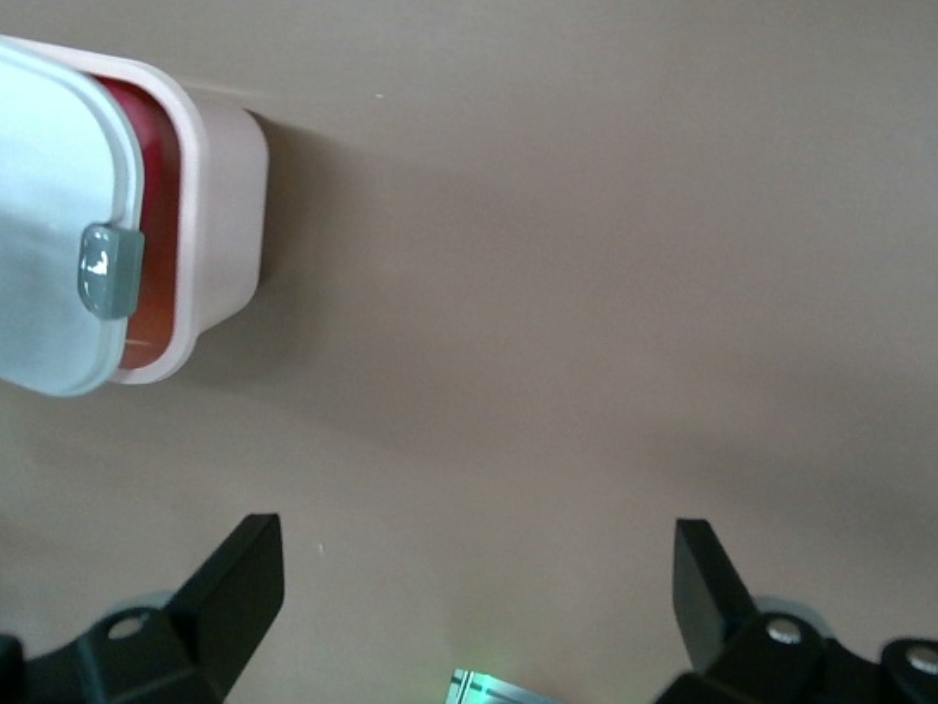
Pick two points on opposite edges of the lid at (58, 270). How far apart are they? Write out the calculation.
Actual size ≈ 22.1 cm
Edges: (58, 64), (58, 395)
Size in the image = 395 − 64 = 331 px
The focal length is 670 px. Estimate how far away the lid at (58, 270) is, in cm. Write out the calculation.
Distance = focal length × actual size ÷ size in the image = 670 × 22.1 ÷ 331 = 44.7 cm
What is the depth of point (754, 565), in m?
0.608
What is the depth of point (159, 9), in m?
0.582
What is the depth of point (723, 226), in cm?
54.8
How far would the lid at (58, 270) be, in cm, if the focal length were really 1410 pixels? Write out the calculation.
Distance = focal length × actual size ÷ size in the image = 1410 × 22.1 ÷ 331 = 94.1 cm
